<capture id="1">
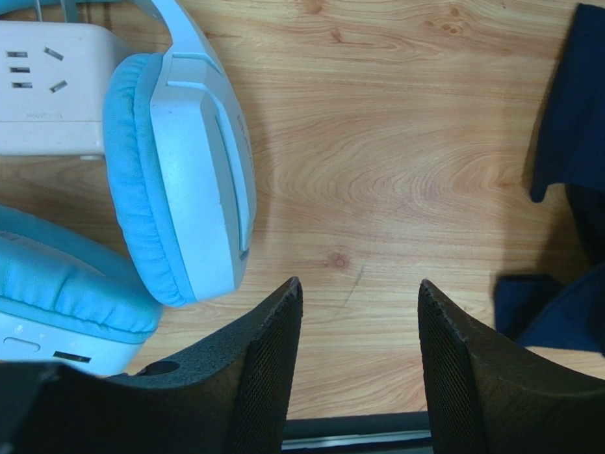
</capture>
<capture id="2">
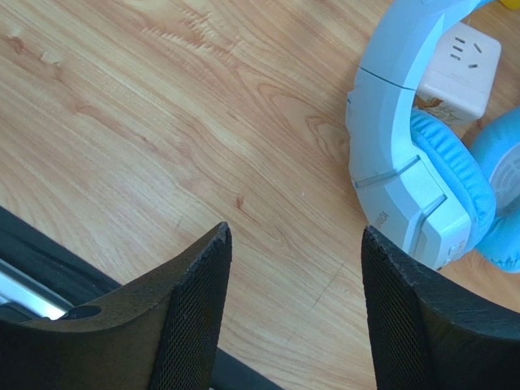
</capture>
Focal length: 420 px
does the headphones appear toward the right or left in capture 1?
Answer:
left
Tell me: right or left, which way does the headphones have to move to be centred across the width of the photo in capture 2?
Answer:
left
